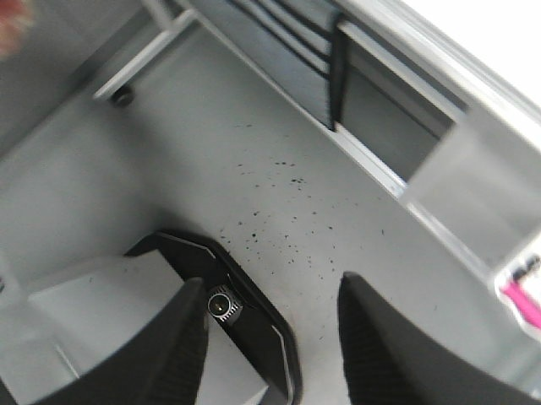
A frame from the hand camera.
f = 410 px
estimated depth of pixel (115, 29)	108.7 cm
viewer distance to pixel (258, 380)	81.1 cm
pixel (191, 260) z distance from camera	94.7 cm
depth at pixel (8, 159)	117.8 cm
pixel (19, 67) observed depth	98.3 cm
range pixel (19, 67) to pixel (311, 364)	98.1 cm
